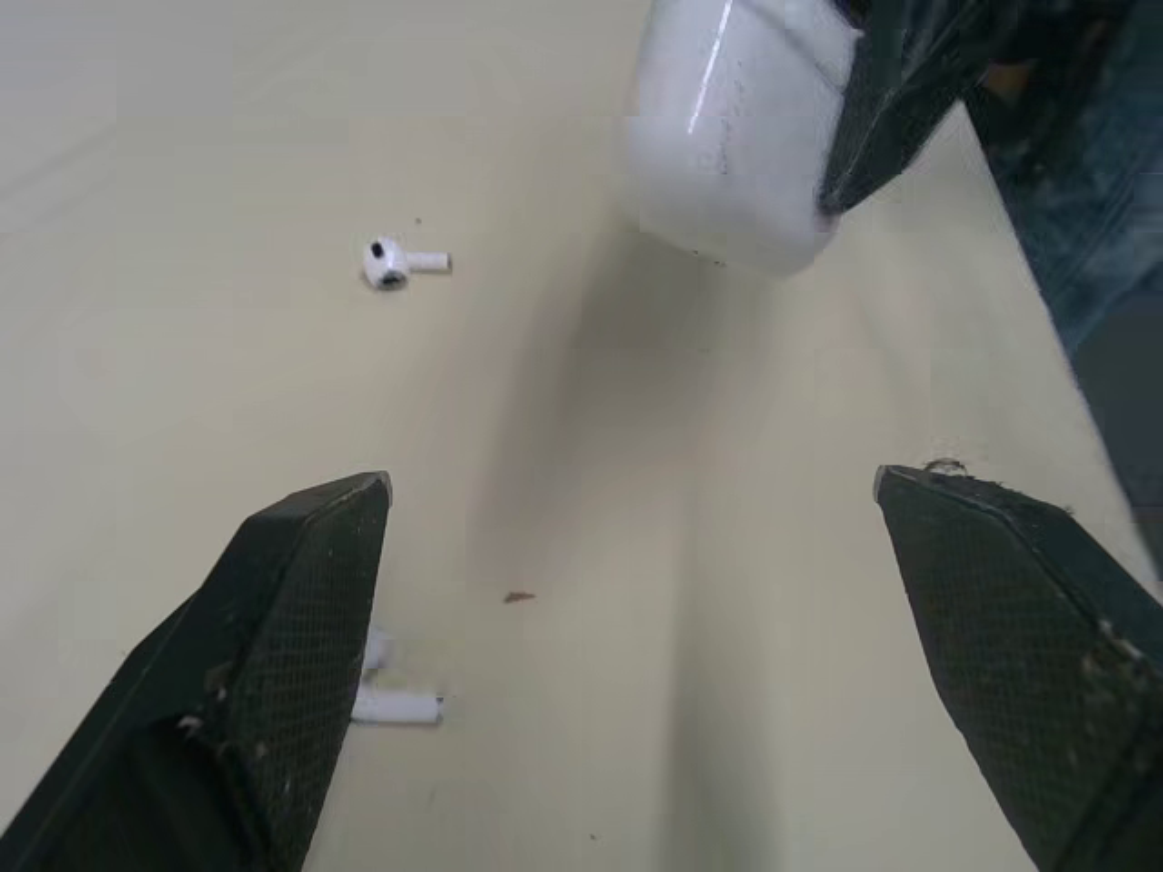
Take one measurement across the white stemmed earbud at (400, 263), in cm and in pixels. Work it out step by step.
True size ≈ 2.9 cm
Edge pixels: (364, 263), (449, 263)
Size in pixels = 449 - 364 = 85 px
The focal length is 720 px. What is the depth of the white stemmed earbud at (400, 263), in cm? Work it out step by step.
Distance from the camera = focal length * true size / size in pixels = 720 * 2.9 / 85 = 24.6 cm
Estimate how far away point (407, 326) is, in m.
0.229
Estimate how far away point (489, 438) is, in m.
0.199
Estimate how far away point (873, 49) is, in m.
0.111
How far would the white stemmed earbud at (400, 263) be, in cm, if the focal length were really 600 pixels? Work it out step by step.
Distance from the camera = focal length * true size / size in pixels = 600 * 2.9 / 85 = 20.5 cm
